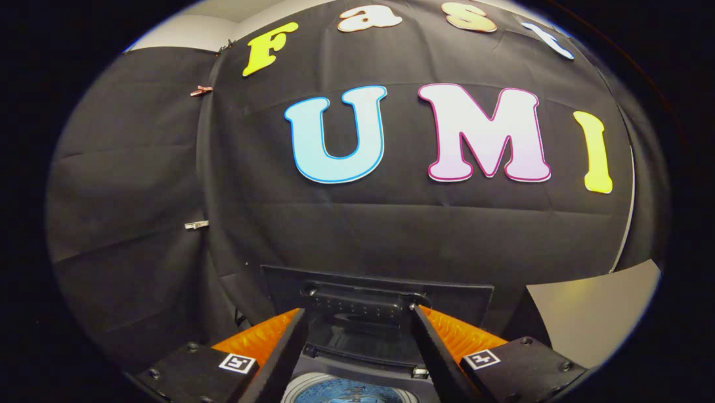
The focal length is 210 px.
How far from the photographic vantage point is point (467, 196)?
0.490m

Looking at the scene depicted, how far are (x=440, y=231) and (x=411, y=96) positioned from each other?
0.416 metres

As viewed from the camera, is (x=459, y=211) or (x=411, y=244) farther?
(x=411, y=244)

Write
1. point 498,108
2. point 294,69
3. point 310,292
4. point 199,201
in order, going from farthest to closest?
1. point 199,201
2. point 294,69
3. point 498,108
4. point 310,292

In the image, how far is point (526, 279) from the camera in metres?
0.435

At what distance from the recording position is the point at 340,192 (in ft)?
1.957

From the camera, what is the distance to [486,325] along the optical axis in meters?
0.486

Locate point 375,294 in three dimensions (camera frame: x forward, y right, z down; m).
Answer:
(0.251, 0.024, 0.136)

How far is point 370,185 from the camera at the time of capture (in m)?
0.568

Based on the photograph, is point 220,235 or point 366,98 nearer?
point 366,98

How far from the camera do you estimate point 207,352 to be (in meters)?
0.054

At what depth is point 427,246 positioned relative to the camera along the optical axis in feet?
1.750

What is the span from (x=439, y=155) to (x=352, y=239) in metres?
0.352

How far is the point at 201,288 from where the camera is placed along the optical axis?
70.2 cm

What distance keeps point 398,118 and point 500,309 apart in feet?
2.319

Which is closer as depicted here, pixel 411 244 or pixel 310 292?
pixel 310 292

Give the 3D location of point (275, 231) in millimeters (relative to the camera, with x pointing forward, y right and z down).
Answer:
(690, -281, 111)

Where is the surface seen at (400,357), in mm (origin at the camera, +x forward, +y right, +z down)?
(248, 69, 279)

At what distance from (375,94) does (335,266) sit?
0.591m

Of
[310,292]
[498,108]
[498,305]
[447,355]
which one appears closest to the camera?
[447,355]

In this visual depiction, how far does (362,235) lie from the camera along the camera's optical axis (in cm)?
58.9

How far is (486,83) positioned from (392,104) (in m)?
0.287

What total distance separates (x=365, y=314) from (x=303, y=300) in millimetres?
103
